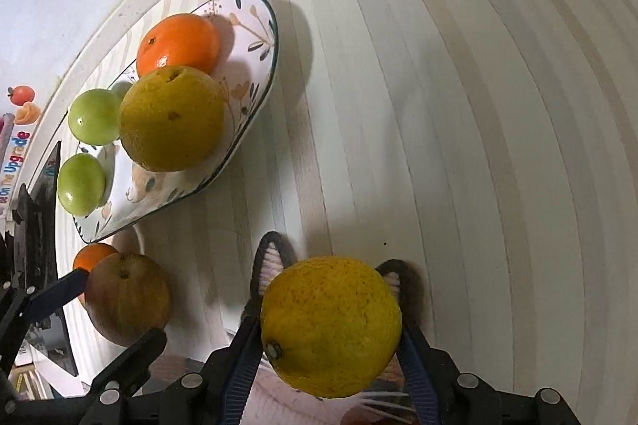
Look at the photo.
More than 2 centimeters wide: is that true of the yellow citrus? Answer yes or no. Yes.
